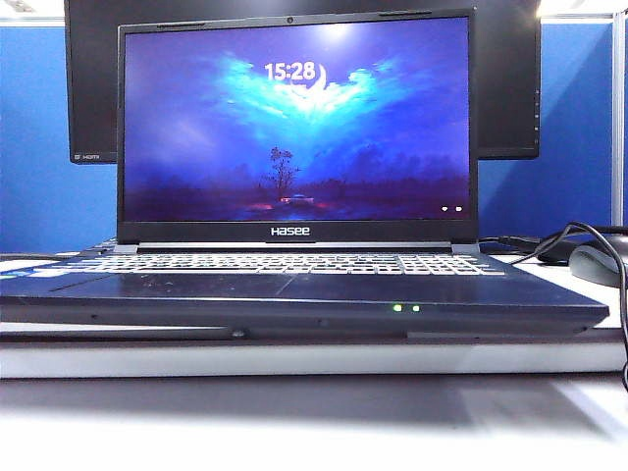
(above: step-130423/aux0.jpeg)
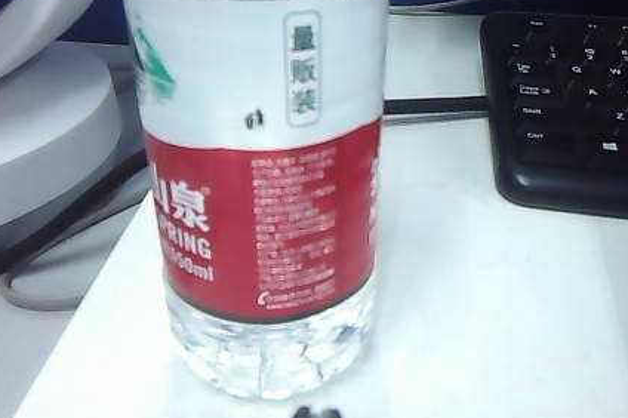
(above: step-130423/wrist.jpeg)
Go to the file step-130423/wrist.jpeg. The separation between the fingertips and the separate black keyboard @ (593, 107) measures 25 cm.
